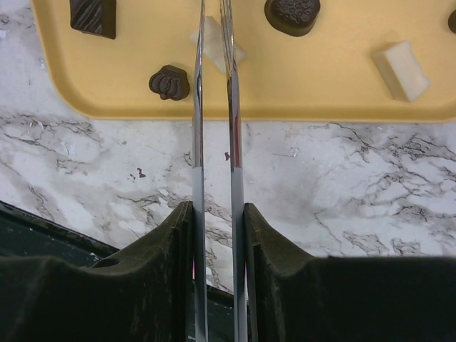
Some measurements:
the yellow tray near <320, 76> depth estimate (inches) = 7.6
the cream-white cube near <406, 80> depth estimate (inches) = 6.6
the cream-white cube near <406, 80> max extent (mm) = 36
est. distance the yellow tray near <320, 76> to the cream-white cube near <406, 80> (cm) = 5.2
